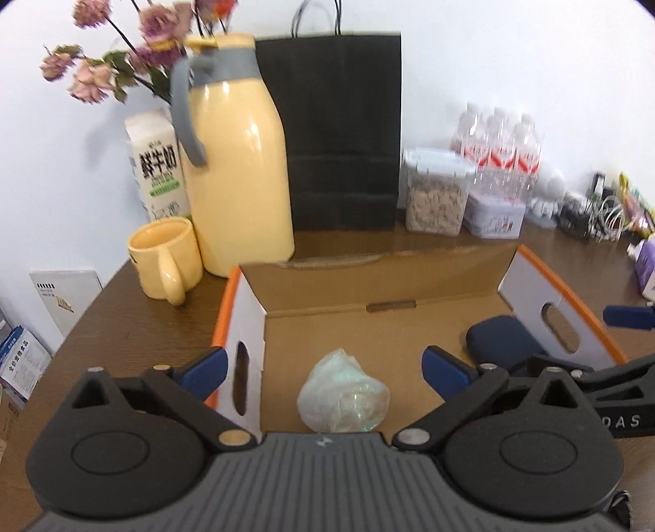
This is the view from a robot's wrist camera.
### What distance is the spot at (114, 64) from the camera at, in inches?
It's roughly 11.7 in from the lens.

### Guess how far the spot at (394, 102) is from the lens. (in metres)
0.390 m, roughly.

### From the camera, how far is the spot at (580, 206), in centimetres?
About 49.3 cm from the camera.

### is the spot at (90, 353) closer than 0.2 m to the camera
No

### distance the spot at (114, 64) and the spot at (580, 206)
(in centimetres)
About 92.6 cm apart.

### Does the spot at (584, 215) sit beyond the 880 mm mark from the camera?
No

